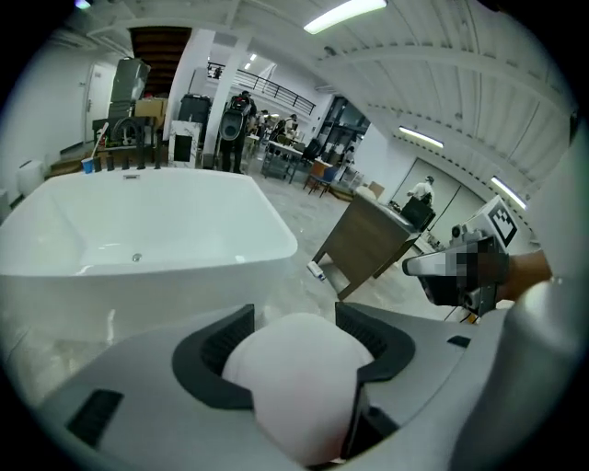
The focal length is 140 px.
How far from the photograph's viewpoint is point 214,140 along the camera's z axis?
80.82 inches

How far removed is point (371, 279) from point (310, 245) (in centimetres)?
82.2

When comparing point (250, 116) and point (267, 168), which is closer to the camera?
point (250, 116)

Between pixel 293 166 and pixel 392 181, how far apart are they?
11.607ft

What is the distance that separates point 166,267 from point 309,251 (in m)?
1.286

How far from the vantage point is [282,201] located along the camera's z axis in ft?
7.280

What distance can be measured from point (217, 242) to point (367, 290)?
1.431 meters

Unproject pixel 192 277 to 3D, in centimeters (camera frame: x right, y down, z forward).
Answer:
(-24.0, 9.8, 28.6)

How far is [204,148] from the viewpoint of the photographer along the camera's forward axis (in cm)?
205.7

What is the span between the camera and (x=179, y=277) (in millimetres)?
264

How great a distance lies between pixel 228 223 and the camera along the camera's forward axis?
82.0 cm

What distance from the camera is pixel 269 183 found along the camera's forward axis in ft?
8.898

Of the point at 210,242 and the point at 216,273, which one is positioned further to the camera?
the point at 210,242

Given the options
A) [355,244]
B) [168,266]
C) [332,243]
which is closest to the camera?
[168,266]

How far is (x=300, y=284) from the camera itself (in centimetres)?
105.9

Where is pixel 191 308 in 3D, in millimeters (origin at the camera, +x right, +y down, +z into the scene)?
(-334, 238, 371)

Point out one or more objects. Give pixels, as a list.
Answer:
- bathtub [138,222]

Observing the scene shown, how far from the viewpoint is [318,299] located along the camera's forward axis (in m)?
1.006
